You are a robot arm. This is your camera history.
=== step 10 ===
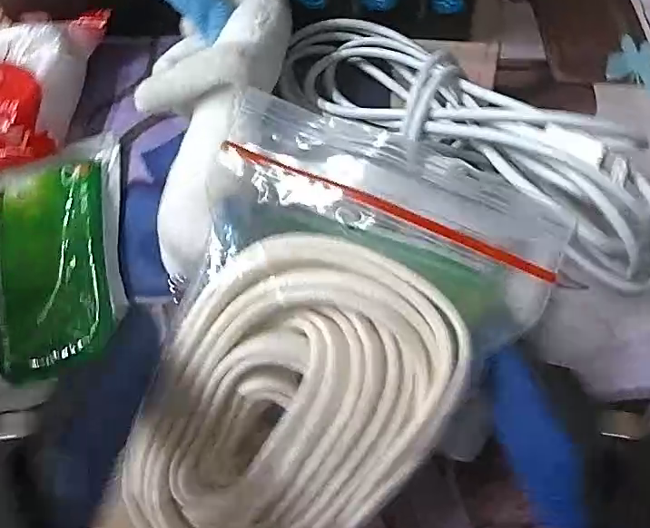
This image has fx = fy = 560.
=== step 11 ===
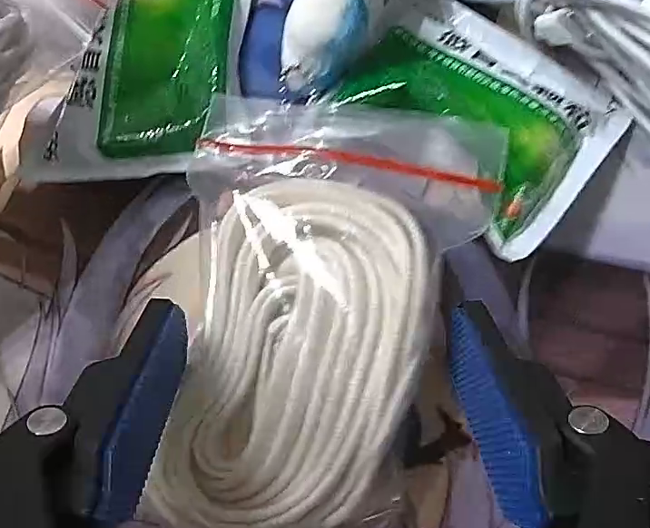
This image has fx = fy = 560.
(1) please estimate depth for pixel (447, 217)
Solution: 4.8 inches.
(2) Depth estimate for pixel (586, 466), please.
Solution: 2.8 inches.
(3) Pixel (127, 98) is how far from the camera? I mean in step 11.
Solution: 5.9 inches.
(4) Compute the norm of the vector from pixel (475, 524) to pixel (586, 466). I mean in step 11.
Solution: 2.3 inches.
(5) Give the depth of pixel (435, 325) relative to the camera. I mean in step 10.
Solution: 4.0 inches.
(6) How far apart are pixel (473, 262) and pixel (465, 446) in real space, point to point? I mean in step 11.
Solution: 1.8 inches.
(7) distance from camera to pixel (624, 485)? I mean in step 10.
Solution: 2.6 inches.
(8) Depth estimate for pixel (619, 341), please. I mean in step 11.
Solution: 5.1 inches.
